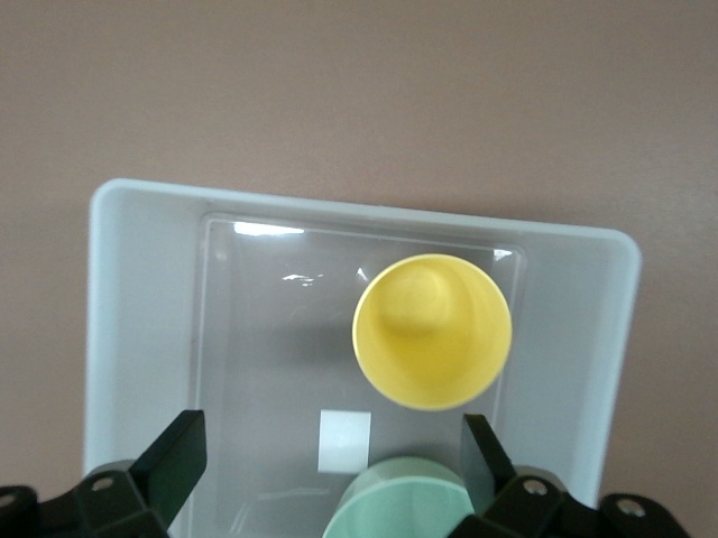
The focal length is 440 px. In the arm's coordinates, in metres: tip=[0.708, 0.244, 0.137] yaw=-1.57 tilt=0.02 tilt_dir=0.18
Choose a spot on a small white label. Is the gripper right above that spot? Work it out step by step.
Small white label: at (344, 430)
Spot straight below the gripper: (348, 350)
Error right in the picture ≈ -0.004 m
Error up in the picture ≈ -0.058 m
Picture right, in the arm's axes = (cos(yaw), sin(yaw)) = (cos(-1.57), sin(-1.57)) = (0.001, -1.000)
Picture up, in the arm's axes = (-sin(yaw), cos(yaw)) = (1.000, 0.001)
Move = error right × picture right + error up × picture up = -0.004 × (0.001, -1.000) + (-0.058) × (1.000, 0.001) = (-0.058, 0.004) m
New position = tip + move = (0.708, 0.244) + (-0.058, 0.004) = (0.650, 0.248) m
Distance to move = √((-0.058)² + 0.004²) = 0.058 m
Lined up (within 0.02 m)? 0.058 ≥ 0.02, so no
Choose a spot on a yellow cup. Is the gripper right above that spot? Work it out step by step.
Yellow cup: at (432, 318)
Spot straight below the gripper: (348, 350)
Error right in the picture ≈ 0.056 m
Error up in the picture ≈ 0.024 m
Picture right, in the arm's axes = (cos(yaw), sin(yaw)) = (cos(-1.57), sin(-1.57)) = (0.001, -1.000)
Picture up, in the arm's axes = (-sin(yaw), cos(yaw)) = (1.000, 0.001)
Move = error right × picture right + error up × picture up = 0.056 × (0.001, -1.000) + 0.024 × (1.000, 0.001) = (0.024, -0.056) m
New position = tip + move = (0.708, 0.244) + (0.024, -0.056) = (0.732, 0.188) m
Distance to move = √(0.024² + (-0.056)²) = 0.061 m
Lined up (within 0.02 m)? 0.061 ≥ 0.02, so no
